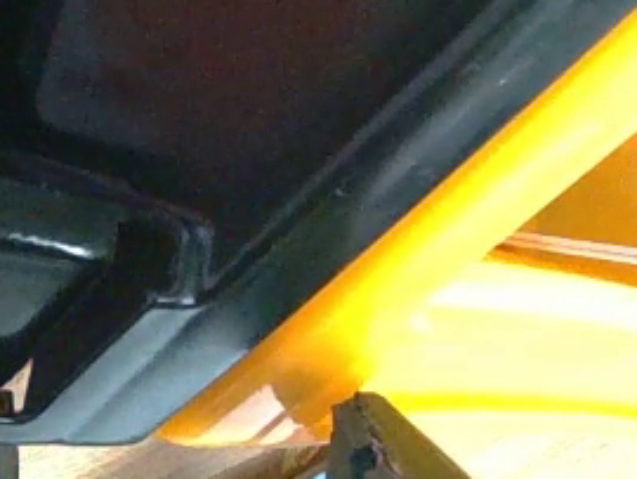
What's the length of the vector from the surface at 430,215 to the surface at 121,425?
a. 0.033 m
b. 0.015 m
a
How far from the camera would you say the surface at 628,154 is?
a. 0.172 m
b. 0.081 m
a
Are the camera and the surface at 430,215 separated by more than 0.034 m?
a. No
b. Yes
b
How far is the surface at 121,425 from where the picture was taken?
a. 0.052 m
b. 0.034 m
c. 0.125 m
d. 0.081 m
d
